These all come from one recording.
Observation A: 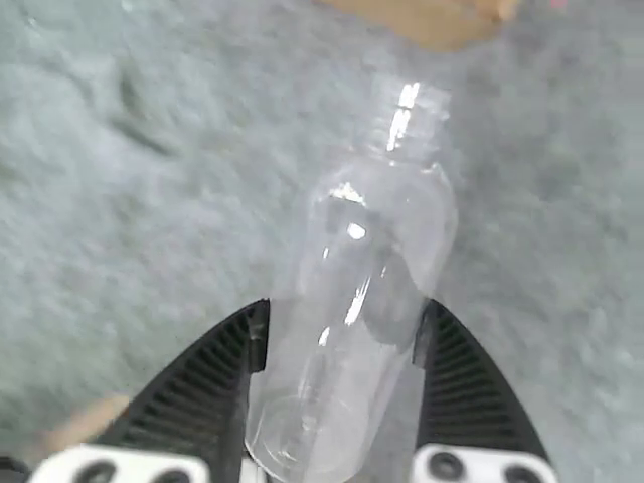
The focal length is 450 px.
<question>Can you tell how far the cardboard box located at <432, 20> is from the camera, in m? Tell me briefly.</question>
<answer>0.182 m from the camera.</answer>
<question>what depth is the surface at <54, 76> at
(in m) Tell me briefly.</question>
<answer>Roughly 0.178 m.</answer>
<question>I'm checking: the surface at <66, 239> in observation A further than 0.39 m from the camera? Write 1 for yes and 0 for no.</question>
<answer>0</answer>
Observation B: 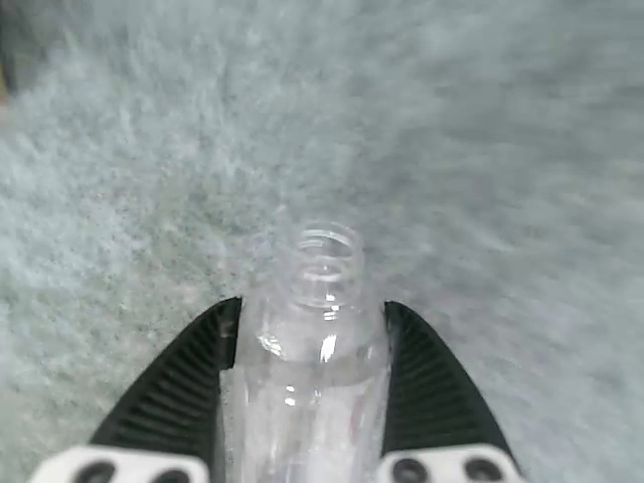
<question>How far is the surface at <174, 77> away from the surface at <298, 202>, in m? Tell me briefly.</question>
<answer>I get 0.055 m.</answer>
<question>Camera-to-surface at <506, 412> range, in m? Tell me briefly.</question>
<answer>I'd estimate 0.198 m.</answer>
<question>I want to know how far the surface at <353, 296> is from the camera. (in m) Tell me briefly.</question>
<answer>The surface at <353, 296> sits about 0.156 m away.</answer>
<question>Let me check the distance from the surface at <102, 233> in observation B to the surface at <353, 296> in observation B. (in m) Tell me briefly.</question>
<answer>I'd say 0.094 m.</answer>
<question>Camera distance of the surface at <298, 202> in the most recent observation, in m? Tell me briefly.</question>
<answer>It's 0.158 m away.</answer>
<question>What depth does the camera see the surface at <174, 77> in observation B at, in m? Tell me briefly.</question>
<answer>Close to 0.142 m.</answer>
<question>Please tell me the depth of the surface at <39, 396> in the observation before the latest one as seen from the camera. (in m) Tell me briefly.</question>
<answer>Approximately 0.205 m.</answer>
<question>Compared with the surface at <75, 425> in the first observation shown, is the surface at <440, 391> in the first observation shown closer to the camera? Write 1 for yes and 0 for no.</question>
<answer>1</answer>
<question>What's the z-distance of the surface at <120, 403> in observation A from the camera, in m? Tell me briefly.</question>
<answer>Depth: 0.209 m.</answer>
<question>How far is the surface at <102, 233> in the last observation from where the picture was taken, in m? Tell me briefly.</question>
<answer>Depth: 0.166 m.</answer>
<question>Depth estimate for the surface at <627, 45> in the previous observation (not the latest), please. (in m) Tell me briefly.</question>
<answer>Around 0.193 m.</answer>
